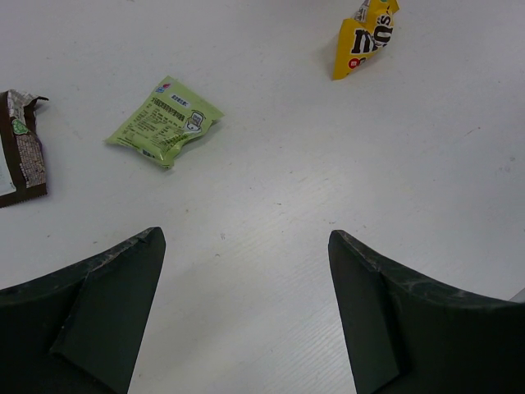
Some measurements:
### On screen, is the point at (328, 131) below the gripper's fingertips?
no

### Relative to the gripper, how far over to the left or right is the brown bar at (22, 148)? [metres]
0.232 m to the left

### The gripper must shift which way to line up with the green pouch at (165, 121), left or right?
left

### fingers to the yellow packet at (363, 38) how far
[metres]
0.304 m

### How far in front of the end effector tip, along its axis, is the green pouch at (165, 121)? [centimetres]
20.8 cm

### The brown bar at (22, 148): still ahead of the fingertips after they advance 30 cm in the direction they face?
no

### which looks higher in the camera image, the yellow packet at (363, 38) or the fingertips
the yellow packet at (363, 38)

